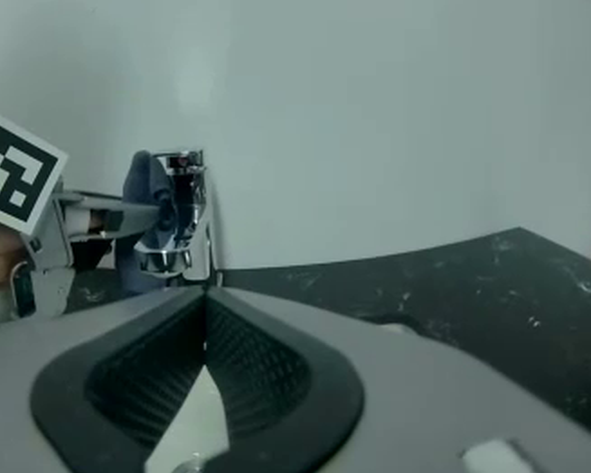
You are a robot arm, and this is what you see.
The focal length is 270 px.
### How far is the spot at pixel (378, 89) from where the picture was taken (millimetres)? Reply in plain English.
The range from the camera to the spot at pixel (378, 89) is 337 millimetres.

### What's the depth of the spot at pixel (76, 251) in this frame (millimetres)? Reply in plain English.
Relative to the camera, the spot at pixel (76, 251) sits at a depth of 196 millimetres.

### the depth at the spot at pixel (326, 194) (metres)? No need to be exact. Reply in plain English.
The range from the camera to the spot at pixel (326, 194) is 0.38 metres.

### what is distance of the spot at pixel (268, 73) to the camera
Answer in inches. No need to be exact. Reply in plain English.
The spot at pixel (268, 73) sits 12 inches from the camera.

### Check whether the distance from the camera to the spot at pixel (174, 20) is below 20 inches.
yes

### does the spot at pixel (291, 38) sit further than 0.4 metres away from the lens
no

